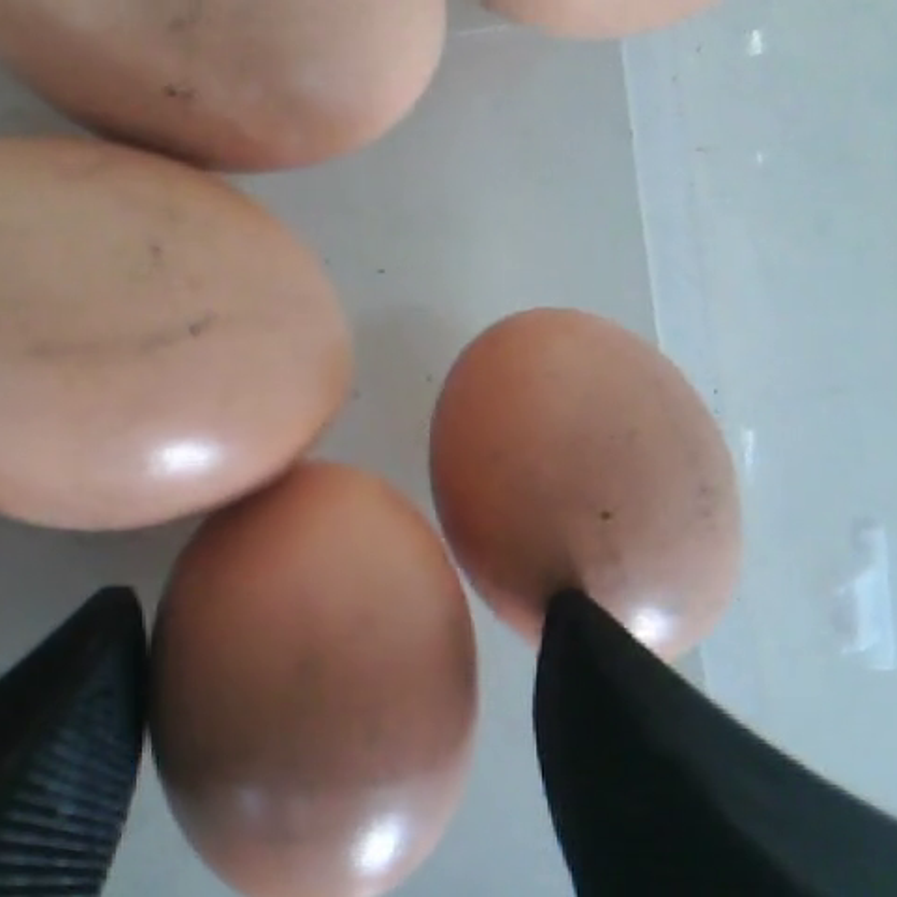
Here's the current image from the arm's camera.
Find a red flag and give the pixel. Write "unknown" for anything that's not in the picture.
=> unknown
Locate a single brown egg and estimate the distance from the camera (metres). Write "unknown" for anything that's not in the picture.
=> x=313, y=675, 0.104 meters
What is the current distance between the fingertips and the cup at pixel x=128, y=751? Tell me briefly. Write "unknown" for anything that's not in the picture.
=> unknown
